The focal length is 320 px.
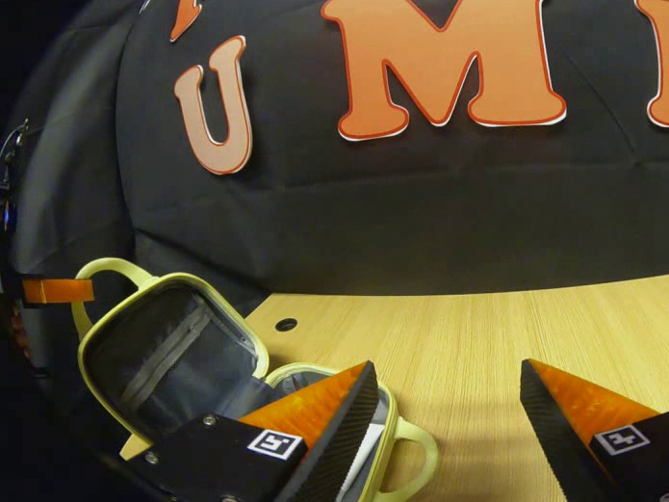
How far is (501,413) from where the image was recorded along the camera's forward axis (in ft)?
1.056

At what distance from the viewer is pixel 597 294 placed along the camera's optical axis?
0.471 meters

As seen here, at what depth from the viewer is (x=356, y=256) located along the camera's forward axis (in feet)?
2.103

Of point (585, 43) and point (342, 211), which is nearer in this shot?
point (585, 43)

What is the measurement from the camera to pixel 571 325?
0.427m

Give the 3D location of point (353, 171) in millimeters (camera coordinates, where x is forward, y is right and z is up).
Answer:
(545, 29, 157)

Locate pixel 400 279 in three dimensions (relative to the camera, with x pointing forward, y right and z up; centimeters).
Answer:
(64.0, 13.6, -6.7)

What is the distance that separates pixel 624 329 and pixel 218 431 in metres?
0.606

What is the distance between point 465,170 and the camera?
0.469 meters

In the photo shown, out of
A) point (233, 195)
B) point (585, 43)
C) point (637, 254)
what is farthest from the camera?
point (233, 195)

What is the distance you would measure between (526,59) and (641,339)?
0.564 metres

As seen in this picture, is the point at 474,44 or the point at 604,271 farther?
the point at 604,271

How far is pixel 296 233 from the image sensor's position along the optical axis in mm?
660

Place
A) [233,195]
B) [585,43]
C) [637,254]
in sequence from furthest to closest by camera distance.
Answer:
[233,195] → [637,254] → [585,43]

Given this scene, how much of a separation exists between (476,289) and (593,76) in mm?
510

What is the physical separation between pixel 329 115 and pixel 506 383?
560 mm

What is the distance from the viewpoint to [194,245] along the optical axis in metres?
0.802

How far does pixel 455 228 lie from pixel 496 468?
446 mm

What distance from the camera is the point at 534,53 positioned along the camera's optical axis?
1.042 feet

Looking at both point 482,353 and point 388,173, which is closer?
point 482,353

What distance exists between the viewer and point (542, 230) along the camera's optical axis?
1.548 feet

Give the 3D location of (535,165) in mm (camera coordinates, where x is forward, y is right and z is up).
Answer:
(416, 311, 162)

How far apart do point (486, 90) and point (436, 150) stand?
13.9 centimetres
